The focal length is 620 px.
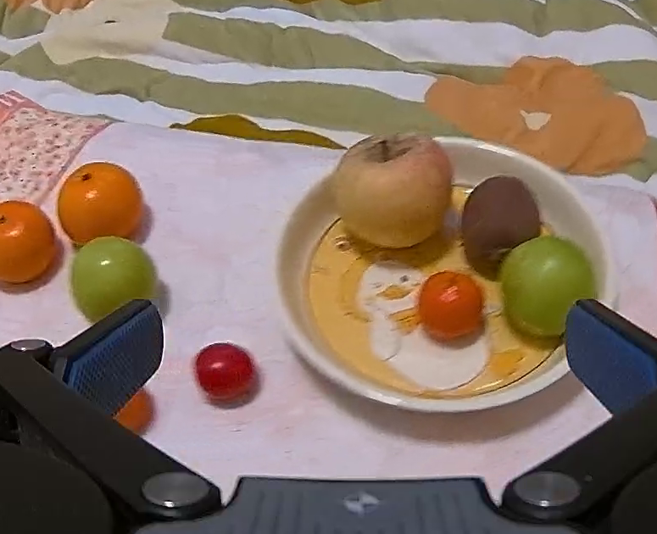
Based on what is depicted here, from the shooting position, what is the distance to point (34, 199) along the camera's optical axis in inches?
17.89

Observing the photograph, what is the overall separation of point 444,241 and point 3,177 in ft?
1.176

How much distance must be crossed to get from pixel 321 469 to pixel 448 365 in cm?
8.8

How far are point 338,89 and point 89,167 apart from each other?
45.2cm

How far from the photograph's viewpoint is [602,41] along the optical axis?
77.3cm

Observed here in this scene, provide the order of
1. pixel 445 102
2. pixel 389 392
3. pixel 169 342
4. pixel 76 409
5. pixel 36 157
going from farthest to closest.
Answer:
pixel 445 102
pixel 36 157
pixel 169 342
pixel 389 392
pixel 76 409

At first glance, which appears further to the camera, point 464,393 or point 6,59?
point 6,59

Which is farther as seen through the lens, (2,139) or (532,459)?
(2,139)

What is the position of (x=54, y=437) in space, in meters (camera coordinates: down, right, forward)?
(0.022, -0.034, 0.072)

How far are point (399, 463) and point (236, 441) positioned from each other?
0.085m

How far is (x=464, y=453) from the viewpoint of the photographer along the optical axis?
1.014 feet

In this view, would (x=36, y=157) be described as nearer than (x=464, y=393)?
No

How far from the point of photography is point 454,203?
409 mm

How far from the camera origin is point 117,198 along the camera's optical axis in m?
0.396

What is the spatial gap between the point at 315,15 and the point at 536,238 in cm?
69.3

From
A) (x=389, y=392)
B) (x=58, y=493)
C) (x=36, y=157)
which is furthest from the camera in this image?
(x=36, y=157)

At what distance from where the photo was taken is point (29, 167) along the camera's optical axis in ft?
1.580

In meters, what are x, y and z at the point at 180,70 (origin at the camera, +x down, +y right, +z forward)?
(-0.280, -0.217, 0.874)

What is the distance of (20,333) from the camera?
376mm

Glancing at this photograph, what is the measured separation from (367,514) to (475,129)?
716mm

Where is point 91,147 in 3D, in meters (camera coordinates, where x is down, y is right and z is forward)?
(-0.093, -0.195, 0.488)

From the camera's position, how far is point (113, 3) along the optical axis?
0.987 metres

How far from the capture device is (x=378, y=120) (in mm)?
747
